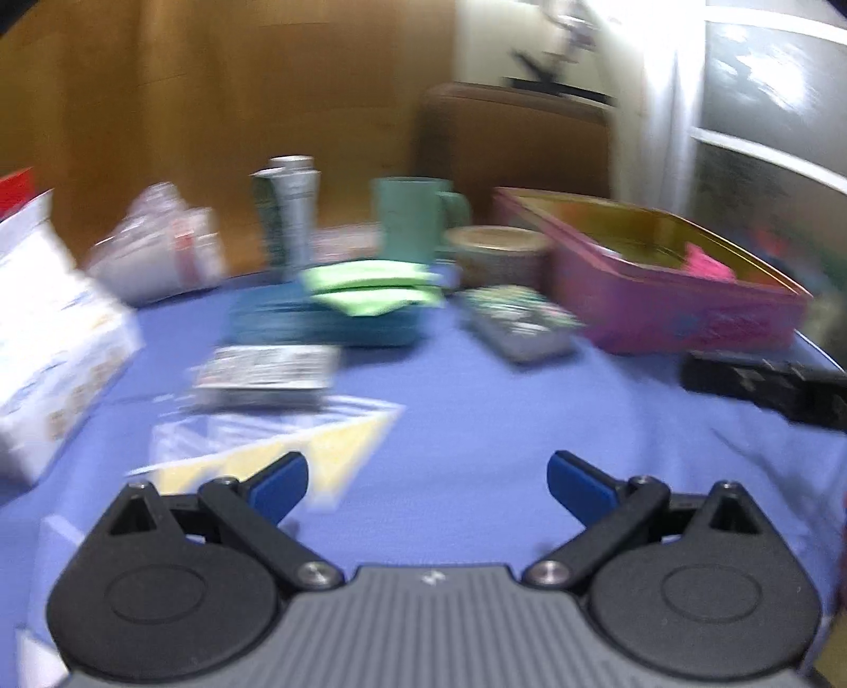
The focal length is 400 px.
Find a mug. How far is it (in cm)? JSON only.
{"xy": [413, 208], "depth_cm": 40.0}
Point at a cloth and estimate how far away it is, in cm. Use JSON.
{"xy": [448, 490], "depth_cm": 16.7}
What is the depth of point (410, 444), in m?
0.190
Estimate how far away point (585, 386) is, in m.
0.235
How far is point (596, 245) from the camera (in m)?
0.259
